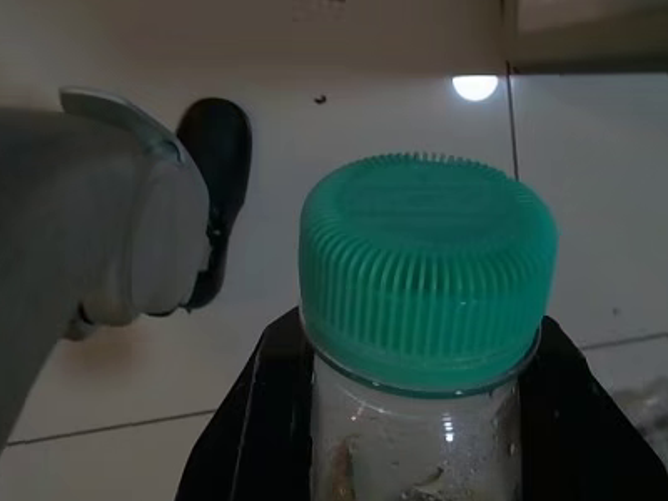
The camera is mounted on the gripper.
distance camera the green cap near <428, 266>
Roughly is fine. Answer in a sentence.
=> Looking through the camera, the green cap near <428, 266> is about 7 cm away.
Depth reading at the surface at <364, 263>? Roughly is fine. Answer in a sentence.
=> From the viewpoint of this photo, the surface at <364, 263> is 7 cm away.
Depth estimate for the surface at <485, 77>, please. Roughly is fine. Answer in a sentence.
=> The surface at <485, 77> appears at a camera distance of 67 cm.
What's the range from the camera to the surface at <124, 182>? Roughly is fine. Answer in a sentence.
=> The surface at <124, 182> sits 26 cm from the camera.
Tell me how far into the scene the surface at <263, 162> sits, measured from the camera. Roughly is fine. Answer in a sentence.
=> The camera depth at the surface at <263, 162> is 67 cm.
